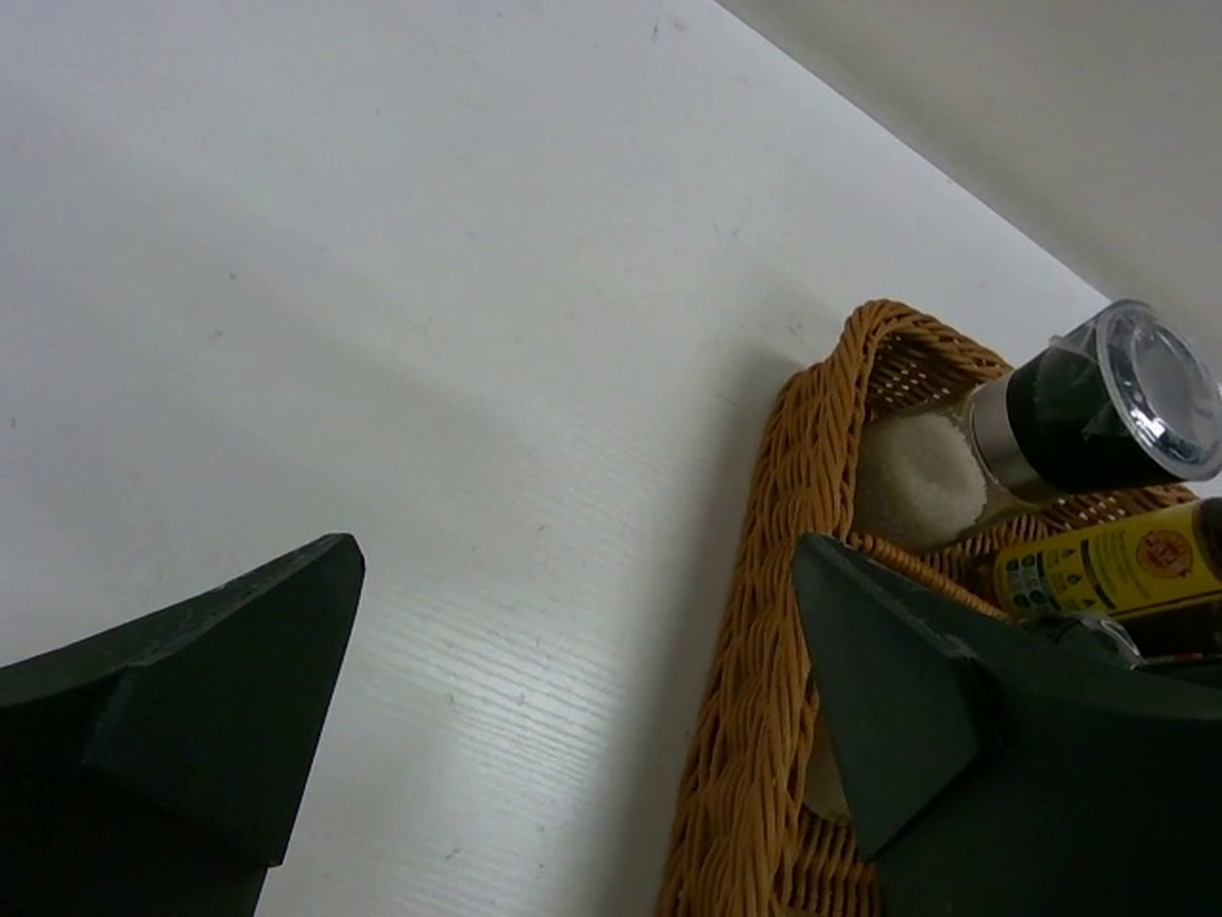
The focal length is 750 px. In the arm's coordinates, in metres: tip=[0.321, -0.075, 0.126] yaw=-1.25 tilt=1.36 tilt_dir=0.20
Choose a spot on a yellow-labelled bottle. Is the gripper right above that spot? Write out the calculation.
Yellow-labelled bottle: pixel (1156, 562)
Where the gripper would land: (422, 656)
Offset right in the picture ≈ 0.253 m
Offset up in the picture ≈ 0.039 m
Picture right, in the arm's axes = (cos(yaw), sin(yaw)) = (cos(-1.25), sin(-1.25)) = (0.315, -0.949)
Picture up, in the arm's axes = (-sin(yaw), cos(yaw)) = (0.949, 0.315)
Move = offset right * picture right + offset up * picture up = 0.253 * (0.315, -0.949) + 0.039 * (0.949, 0.315) = (0.117, -0.228) m
Goal = tip + move = (0.321, -0.075) + (0.117, -0.228) = (0.438, -0.303) m
Length of the move = sqrt(0.117^2 + (-0.228)^2) = 0.256 m
Lined up (within 0.02 m)? 0.256 >= 0.02, so no
